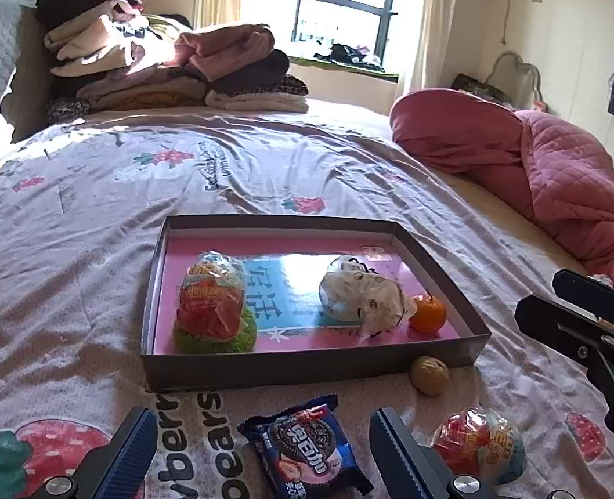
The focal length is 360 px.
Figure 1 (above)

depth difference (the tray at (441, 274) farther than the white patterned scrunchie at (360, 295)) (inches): 3.7
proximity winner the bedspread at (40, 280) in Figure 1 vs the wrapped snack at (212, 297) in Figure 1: wrapped snack
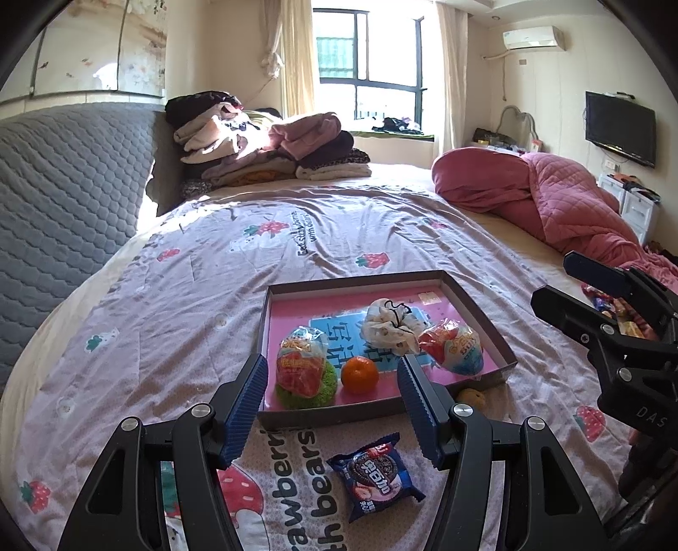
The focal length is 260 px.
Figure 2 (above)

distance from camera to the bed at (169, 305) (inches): 15.6
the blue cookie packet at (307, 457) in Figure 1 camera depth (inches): 7.1
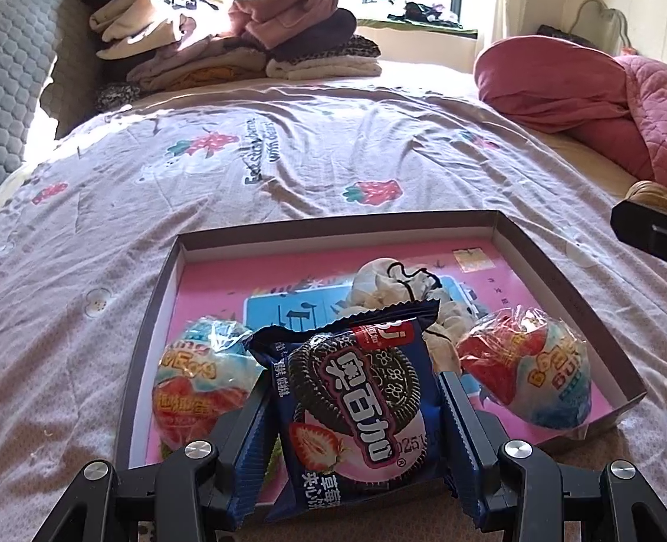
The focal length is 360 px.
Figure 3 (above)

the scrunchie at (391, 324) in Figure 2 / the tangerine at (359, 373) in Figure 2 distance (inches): 2.6
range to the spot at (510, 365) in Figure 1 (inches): 12.4
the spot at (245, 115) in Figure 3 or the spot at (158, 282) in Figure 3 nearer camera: spot at (158, 282) in Figure 3
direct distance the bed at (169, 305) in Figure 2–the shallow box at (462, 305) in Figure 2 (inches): 19.4
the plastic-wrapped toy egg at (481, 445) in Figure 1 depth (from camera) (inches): 7.2
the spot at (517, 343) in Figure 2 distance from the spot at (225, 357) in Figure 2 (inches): 16.2
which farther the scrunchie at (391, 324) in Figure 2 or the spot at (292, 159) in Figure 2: spot at (292, 159) in Figure 2
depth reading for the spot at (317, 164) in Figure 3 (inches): 18.2
